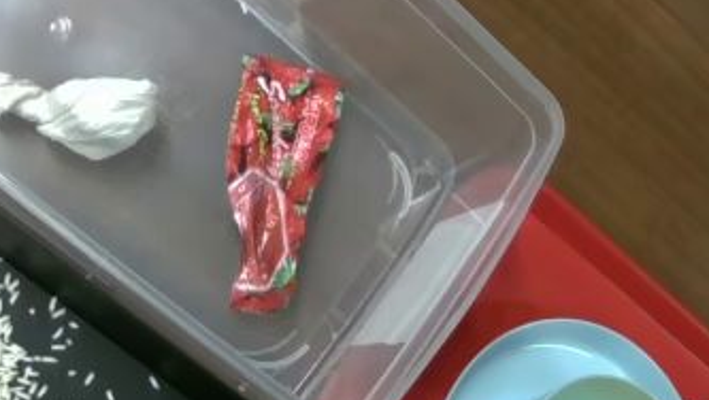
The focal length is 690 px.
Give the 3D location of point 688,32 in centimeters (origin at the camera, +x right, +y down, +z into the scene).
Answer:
(25.2, -12.5, 52.5)

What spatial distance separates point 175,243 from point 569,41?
0.304 meters

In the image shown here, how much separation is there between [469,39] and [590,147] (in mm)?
182

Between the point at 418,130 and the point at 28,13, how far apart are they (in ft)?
0.678

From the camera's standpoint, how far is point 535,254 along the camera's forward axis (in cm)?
41.4

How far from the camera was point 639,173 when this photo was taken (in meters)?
0.470

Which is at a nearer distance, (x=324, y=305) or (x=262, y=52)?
(x=324, y=305)

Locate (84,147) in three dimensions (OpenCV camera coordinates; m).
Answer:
(-0.123, -0.023, 0.322)

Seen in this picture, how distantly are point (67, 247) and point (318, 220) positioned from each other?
14.7 cm

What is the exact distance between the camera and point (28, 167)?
1.073 feet

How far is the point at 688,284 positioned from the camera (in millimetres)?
457

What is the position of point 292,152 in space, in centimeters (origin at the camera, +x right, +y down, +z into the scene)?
(-3.1, -2.4, 35.9)

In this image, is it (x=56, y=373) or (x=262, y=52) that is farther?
(x=262, y=52)

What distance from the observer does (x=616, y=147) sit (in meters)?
0.469

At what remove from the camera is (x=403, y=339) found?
275 millimetres

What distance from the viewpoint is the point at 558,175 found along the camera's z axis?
0.444m

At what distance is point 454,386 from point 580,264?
0.127m

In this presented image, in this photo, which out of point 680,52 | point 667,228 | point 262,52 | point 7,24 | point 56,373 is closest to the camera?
point 56,373

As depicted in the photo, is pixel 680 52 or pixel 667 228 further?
pixel 680 52

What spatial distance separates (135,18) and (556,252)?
272 mm

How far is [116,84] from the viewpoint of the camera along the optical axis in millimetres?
314

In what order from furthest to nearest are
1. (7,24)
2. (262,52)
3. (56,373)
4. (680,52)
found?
(680,52) > (262,52) > (7,24) > (56,373)

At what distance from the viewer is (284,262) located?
1.086ft
